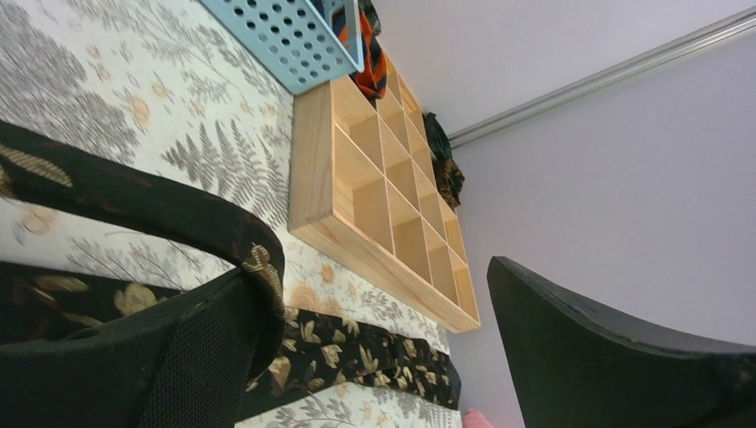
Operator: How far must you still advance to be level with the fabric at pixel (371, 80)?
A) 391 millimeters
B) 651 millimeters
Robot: A) 391 millimeters
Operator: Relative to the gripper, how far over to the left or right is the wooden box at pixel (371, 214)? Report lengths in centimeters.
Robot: left by 1.2 centimeters
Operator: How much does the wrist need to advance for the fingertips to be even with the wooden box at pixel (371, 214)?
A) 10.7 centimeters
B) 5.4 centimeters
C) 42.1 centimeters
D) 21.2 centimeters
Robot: D) 21.2 centimeters
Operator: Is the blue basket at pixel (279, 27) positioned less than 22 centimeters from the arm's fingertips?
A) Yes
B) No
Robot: B) No
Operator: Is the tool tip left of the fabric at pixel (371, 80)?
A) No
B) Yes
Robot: A) No
